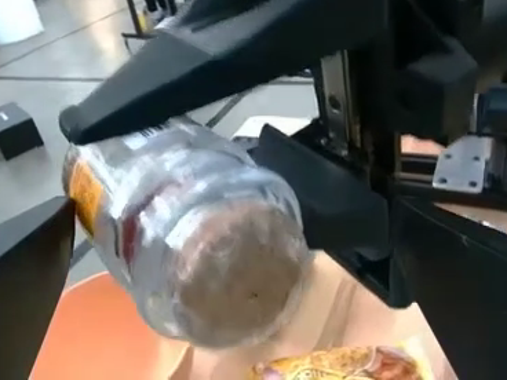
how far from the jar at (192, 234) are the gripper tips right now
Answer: My estimate: 3.6 centimetres.
